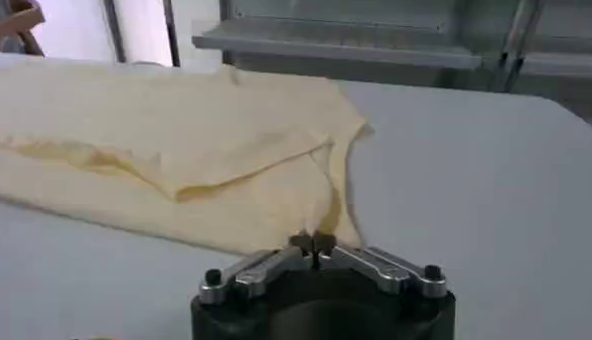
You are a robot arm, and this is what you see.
In camera coordinates, the fabric at (298, 202) has a depth of 26.7 cm.
Seen from the camera, the spot at pixel (541, 179) lies further off than the spot at pixel (109, 287) by about 11.1 cm.
The distance between the lens and the spot at pixel (523, 24) is 81.5 cm.
The segment joining the spot at pixel (523, 24) and the fabric at (298, 202) has a length of 88.1 cm.
Between the spot at pixel (247, 82) and the spot at pixel (82, 235), the object deeper in the scene is the spot at pixel (247, 82).
